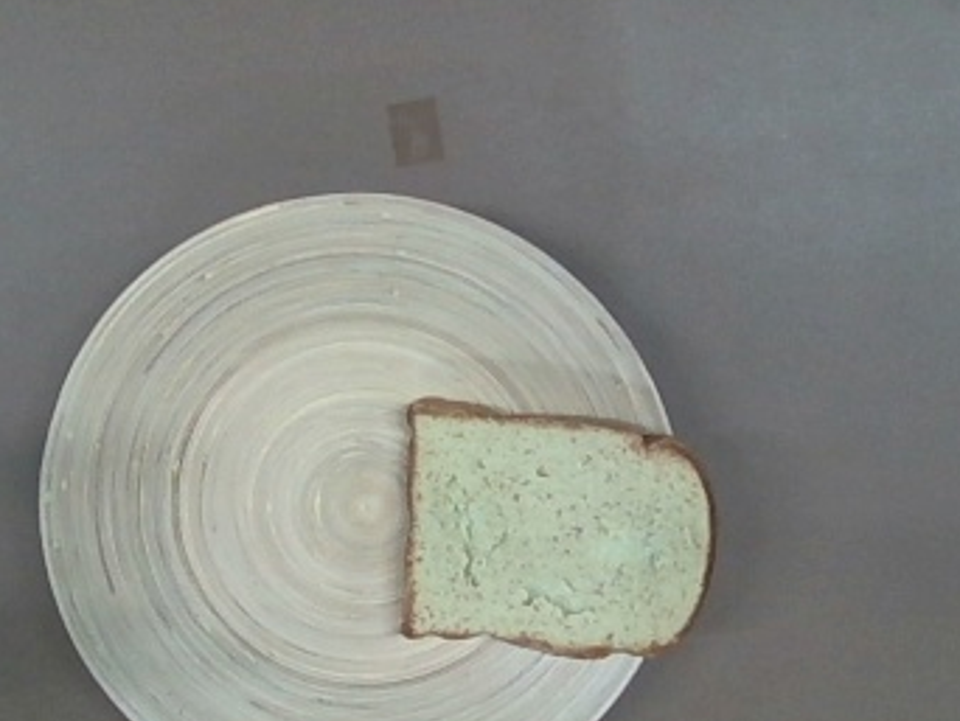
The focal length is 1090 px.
Q: If you covered the half of the photo that does show the part of the plate @ (223, 472), which half would stay visible, left or right?
(A) right
(B) left
A: (A)
Q: As a diptych made by cutting this image in two, which panel shows the part of the plate @ (223, 472), left or right?
(A) right
(B) left
A: (B)
